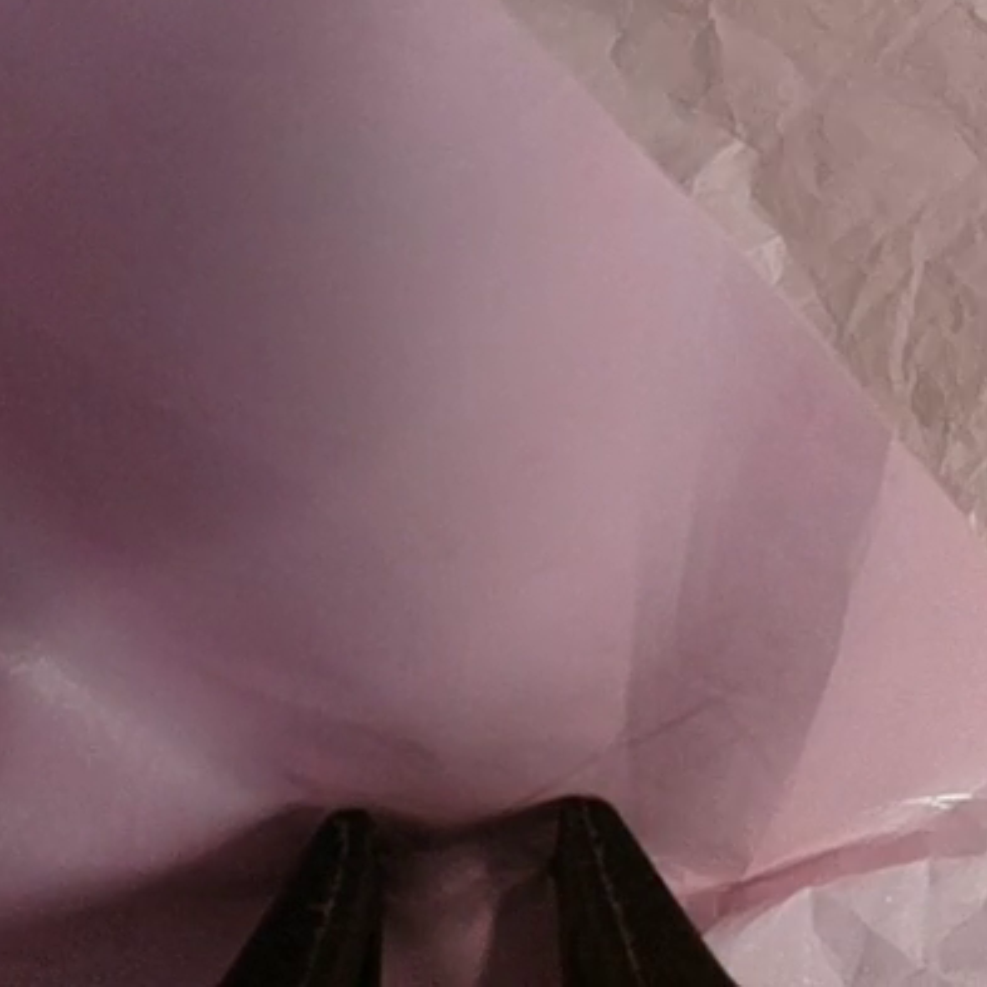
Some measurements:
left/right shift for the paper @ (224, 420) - left: 0.03 meters
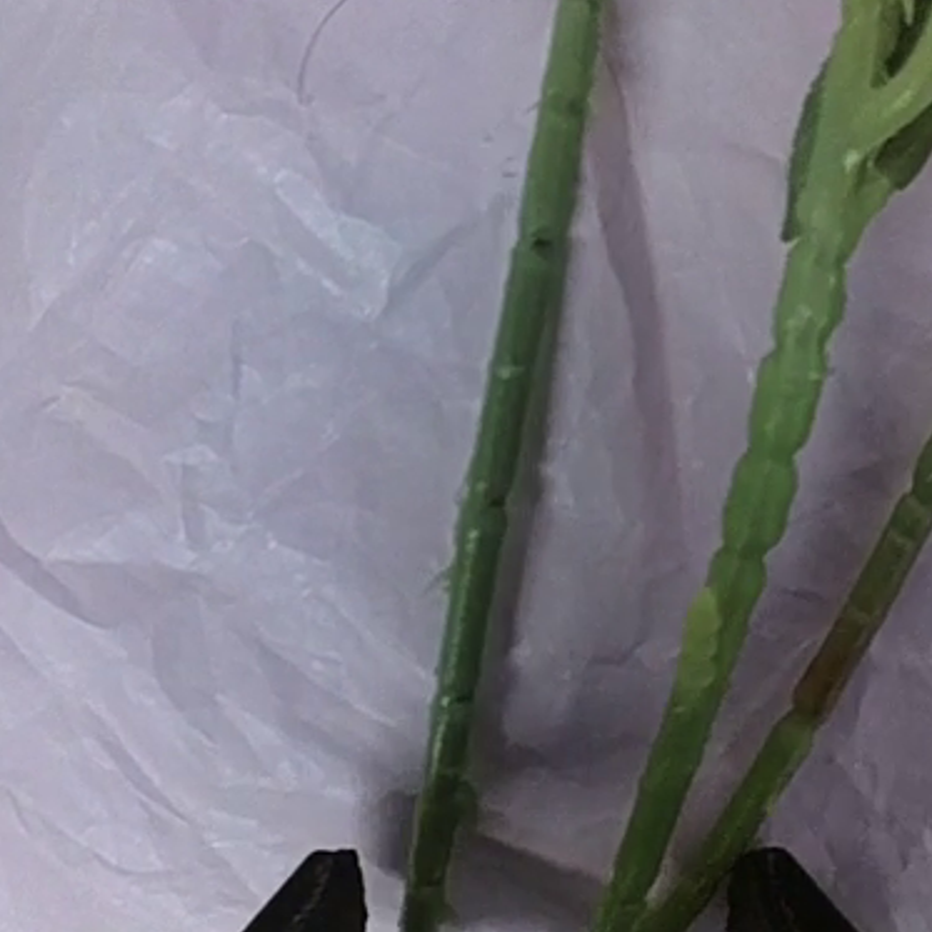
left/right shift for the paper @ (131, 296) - left: 0.05 meters
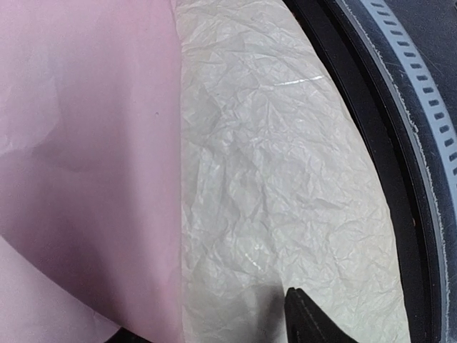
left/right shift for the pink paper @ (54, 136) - left: 0.09 meters
